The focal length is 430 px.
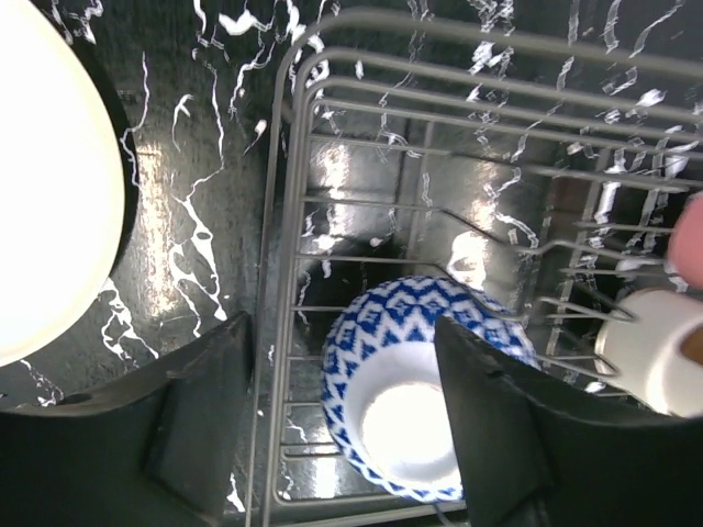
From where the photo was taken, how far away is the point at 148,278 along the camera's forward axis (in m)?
0.232

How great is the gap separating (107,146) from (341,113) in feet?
0.376

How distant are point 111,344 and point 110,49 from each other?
15.2 centimetres

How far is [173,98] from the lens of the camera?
20.7cm

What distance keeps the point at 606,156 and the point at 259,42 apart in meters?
0.218

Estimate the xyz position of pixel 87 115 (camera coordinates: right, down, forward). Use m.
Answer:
(-0.121, -0.069, 0.193)

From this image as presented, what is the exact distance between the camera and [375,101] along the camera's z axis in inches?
8.96

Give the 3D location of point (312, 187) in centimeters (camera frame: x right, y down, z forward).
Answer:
(-2.2, -4.4, 23.5)

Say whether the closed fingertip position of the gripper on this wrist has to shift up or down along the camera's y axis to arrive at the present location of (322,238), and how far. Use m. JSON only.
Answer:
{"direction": "up", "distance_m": 0.036}

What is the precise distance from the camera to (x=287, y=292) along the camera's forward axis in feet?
0.827

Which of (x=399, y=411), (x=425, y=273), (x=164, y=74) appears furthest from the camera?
(x=425, y=273)

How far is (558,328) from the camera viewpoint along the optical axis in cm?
30.4

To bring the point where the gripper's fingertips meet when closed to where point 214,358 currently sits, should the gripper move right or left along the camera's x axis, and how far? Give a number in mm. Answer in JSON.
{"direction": "left", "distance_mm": 31}

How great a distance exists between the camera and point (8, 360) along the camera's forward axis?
0.717ft

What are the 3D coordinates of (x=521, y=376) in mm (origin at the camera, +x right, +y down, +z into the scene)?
(36, 23, 92)

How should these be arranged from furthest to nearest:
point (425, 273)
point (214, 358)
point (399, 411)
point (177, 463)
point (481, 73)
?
point (425, 273), point (481, 73), point (399, 411), point (214, 358), point (177, 463)

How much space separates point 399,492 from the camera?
19.6cm

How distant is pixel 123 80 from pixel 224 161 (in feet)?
0.189

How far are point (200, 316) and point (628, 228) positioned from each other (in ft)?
0.930

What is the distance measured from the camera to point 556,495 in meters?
0.066

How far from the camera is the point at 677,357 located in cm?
23.7

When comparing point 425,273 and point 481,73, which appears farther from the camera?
point 425,273

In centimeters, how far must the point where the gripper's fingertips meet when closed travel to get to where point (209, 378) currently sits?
6.1

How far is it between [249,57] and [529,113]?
0.523 ft

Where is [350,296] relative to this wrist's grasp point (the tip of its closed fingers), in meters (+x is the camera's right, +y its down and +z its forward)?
(0.001, -0.001, 0.113)

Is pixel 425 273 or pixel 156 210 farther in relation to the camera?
pixel 425 273
